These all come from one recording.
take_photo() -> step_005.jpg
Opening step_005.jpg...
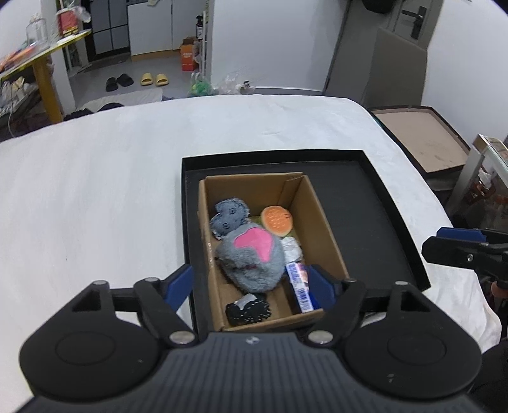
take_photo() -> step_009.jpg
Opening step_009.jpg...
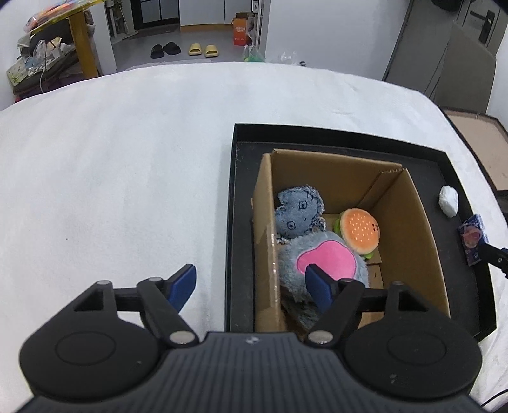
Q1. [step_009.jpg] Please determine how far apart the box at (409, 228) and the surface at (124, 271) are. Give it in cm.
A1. around 30.7 centimetres

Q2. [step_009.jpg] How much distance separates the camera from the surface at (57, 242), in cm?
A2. around 24.0 centimetres

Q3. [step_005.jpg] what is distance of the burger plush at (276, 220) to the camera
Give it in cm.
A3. around 35.5 centimetres

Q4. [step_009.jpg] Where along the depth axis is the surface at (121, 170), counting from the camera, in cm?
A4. around 31.2 centimetres

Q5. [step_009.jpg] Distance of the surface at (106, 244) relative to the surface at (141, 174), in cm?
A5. around 11.3 centimetres

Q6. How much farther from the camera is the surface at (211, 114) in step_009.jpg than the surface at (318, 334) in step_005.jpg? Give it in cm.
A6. 33.3 centimetres

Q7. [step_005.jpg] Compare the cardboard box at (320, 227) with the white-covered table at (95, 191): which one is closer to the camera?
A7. the cardboard box

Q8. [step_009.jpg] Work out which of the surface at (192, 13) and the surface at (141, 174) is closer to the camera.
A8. the surface at (141, 174)

